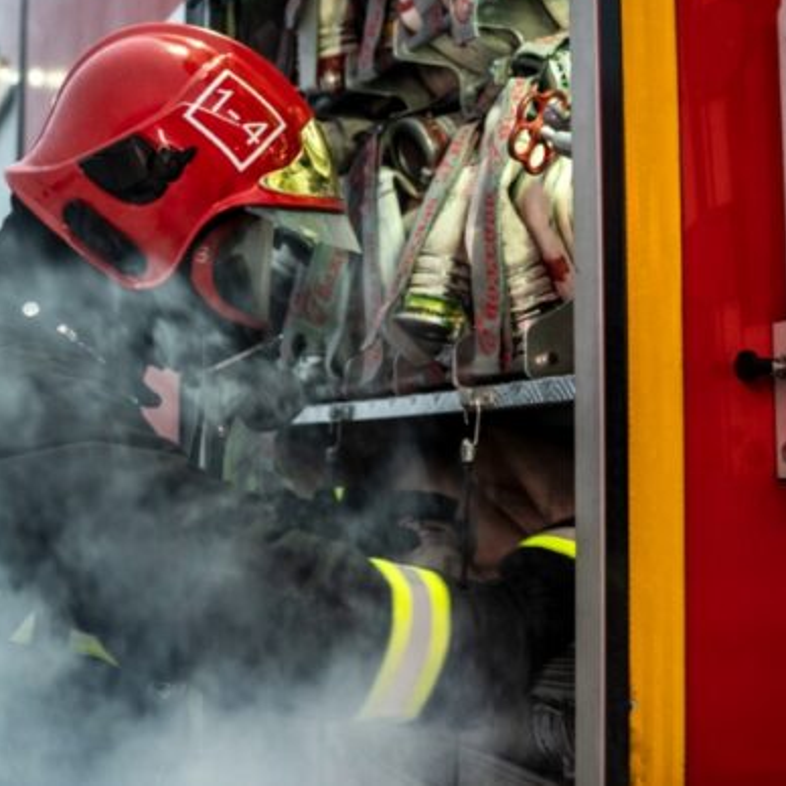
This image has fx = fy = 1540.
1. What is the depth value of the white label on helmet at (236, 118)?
Around 1.52m.
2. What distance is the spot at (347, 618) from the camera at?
Around 1.25m.
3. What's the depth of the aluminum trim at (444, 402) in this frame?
Around 1.61m.
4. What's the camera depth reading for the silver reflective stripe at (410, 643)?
Around 1.26m.
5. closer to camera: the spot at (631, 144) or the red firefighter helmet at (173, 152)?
The spot at (631, 144).
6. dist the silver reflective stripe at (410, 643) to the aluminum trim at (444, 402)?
Around 0.40m.
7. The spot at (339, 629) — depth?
Around 1.25m.
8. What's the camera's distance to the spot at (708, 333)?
Around 1.10m.
